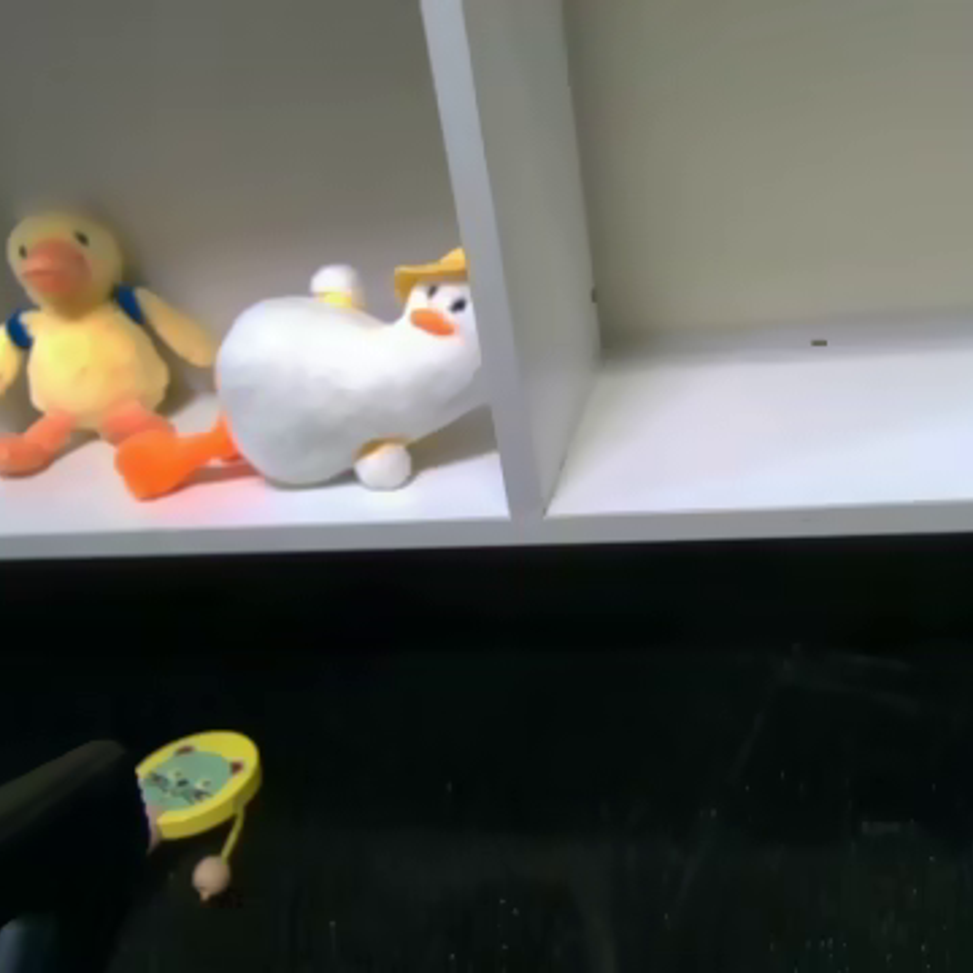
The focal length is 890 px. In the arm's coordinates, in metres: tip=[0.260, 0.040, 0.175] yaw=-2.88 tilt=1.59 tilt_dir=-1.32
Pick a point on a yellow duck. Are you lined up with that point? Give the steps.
Yellow duck: at (68, 341)
Going straight down, the gripper lands: below the image
Gap right in the image ≈ -0.245 m
Gap up in the image ≈ 0.327 m
Image right, in the arm's axes = (cos(yaw), sin(yaw)) = (cos(-2.88), sin(-2.88)) = (-0.966, -0.259)
Image up, in the arm's axes = (-sin(yaw), cos(yaw)) = (0.259, -0.966)
Move = gap right * image right + gap up * image up = -0.245 * (-0.966, -0.259) + 0.327 * (0.259, -0.966) = (0.321, -0.252) m
New position = tip + move = (0.260, 0.040) + (0.321, -0.252) = (0.581, -0.212) m
Distance to move = sqrt(0.321^2 + (-0.252)^2) = 0.408 m
Lined up (within 0.02 m)? 0.408 >= 0.02, so no
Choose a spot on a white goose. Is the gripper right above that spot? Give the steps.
White goose: at (352, 379)
Going straight down, the gripper lands: below the image
Gap right in the image ≈ -0.092 m
Gap up in the image ≈ 0.255 m
Image right, in the arm's axes = (cos(yaw), sin(yaw)) = (cos(-2.88), sin(-2.88)) = (-0.966, -0.259)
Image up, in the arm's axes = (-sin(yaw), cos(yaw)) = (0.259, -0.966)
Move = gap right * image right + gap up * image up = -0.092 * (-0.966, -0.259) + 0.255 * (0.259, -0.966) = (0.155, -0.223) m
New position = tip + move = (0.260, 0.040) + (0.155, -0.223) = (0.415, -0.183) m
Distance to move = sqrt(0.155^2 + (-0.223)^2) = 0.272 m
Lined up (within 0.02 m)? 0.272 >= 0.02, so no
